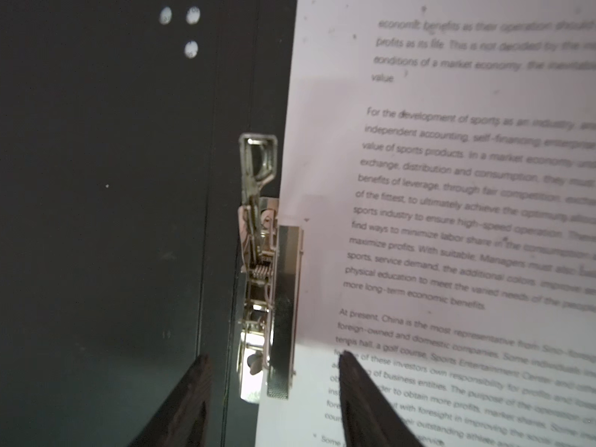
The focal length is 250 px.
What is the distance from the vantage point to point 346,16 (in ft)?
0.374

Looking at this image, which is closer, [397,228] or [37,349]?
[397,228]

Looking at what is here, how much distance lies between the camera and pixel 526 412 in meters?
0.117

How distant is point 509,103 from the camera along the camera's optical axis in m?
0.109

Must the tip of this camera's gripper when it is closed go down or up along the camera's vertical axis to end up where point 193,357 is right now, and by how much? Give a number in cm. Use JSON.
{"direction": "down", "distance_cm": 1.8}

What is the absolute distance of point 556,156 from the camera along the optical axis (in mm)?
107

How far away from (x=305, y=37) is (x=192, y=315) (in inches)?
5.53

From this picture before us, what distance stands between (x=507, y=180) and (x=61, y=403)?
10.57 inches

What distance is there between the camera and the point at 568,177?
0.108 metres

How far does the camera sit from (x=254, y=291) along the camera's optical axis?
0.122 meters

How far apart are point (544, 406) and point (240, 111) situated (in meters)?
0.180

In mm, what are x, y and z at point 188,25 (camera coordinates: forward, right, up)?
(119, -54, 92)

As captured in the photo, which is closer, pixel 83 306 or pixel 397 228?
pixel 397 228

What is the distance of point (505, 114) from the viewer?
10.8 cm

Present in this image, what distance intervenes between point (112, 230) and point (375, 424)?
0.147 meters

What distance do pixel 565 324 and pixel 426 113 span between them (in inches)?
3.85

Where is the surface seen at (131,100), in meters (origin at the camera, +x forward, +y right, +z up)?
(0.124, -0.088, 0.061)

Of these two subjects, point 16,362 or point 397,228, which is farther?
point 16,362

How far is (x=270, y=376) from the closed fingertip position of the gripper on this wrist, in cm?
3.6

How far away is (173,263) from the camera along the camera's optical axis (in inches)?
5.05

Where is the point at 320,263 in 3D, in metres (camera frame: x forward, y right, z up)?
(0.119, 0.010, -0.018)

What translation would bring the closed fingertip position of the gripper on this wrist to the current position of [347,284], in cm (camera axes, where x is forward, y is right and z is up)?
(2.5, 3.3, 2.4)

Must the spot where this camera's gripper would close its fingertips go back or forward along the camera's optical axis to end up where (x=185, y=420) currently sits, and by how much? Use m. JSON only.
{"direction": "back", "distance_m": 0.029}

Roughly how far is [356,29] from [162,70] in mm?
95

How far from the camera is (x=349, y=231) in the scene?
11.6 cm
